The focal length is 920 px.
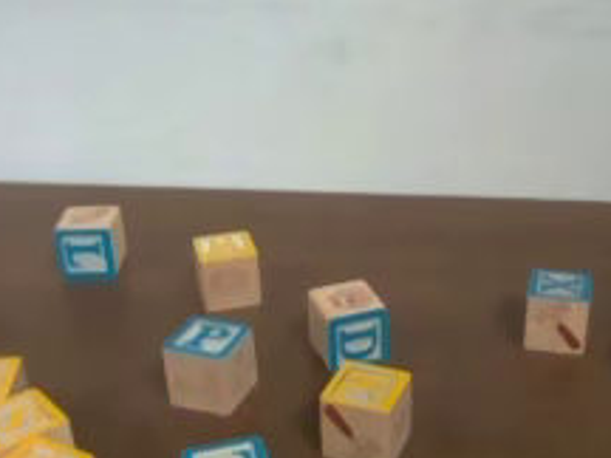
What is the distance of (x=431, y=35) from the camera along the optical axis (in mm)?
585

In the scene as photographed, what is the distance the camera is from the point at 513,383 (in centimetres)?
42.3

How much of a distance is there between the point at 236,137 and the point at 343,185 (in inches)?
3.11

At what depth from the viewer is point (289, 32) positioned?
1.968ft

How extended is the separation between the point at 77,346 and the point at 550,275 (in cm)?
23.9

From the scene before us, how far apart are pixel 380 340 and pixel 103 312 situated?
0.159 metres

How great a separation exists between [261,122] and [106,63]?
10.6 cm

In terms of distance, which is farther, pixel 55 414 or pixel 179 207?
pixel 179 207

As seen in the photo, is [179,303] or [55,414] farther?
[179,303]

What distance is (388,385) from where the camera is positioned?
1.217 feet

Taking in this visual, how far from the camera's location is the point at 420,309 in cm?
48.9

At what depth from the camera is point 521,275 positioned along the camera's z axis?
0.522m

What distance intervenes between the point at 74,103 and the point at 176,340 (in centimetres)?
28.5

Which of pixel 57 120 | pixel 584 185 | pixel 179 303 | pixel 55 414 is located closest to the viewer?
pixel 55 414

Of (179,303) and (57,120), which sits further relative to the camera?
(57,120)

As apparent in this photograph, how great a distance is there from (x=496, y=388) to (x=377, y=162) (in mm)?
245

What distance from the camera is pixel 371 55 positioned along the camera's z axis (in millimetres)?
597

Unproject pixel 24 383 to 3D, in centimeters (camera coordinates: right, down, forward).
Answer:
(-11.8, 6.7, 40.6)

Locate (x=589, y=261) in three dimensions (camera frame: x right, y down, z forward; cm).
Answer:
(17.1, 1.9, 53.3)

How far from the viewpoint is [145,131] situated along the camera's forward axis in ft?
2.123

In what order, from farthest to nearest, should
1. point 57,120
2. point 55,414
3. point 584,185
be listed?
point 57,120 > point 584,185 > point 55,414

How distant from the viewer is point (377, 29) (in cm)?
58.9

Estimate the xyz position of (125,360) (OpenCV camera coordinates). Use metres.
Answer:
(-0.086, 0.065, 0.460)
